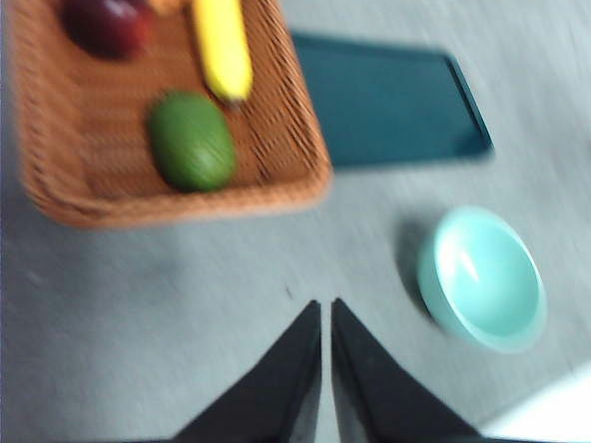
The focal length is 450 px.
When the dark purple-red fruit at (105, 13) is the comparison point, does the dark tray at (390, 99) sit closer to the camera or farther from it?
farther
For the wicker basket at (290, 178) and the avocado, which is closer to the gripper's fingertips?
avocado
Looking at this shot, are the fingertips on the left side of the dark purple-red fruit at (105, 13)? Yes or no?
No
